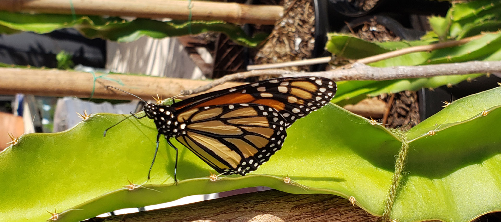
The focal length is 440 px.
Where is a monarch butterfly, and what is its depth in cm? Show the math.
Pixel: (238, 121)
Edges: (104, 135), (332, 97)
Size in pixels = √((332 − 104)² + (135 − 97)²) = 231 px
Actual size ≈ 7.0 cm
Distance = focal length × actual size ÷ size in pixels = 440 × 7.0 ÷ 231 = 13.3 cm
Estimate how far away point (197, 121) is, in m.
0.138
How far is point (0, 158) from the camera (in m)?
0.116
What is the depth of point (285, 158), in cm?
13.5
